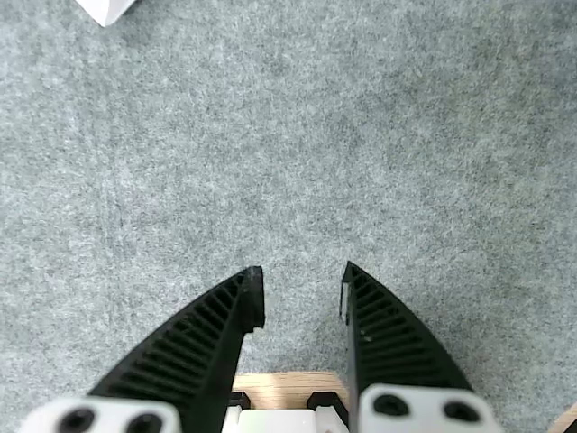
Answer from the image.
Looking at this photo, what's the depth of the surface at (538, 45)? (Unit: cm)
19.1 cm
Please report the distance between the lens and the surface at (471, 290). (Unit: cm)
22.3 cm
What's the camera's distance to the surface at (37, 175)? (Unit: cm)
21.4 cm
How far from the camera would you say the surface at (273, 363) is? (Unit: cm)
23.8 cm
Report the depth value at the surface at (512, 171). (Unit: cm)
20.7 cm
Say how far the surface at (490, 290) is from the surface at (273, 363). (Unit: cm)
12.7 cm
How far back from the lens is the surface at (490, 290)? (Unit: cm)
22.3 cm
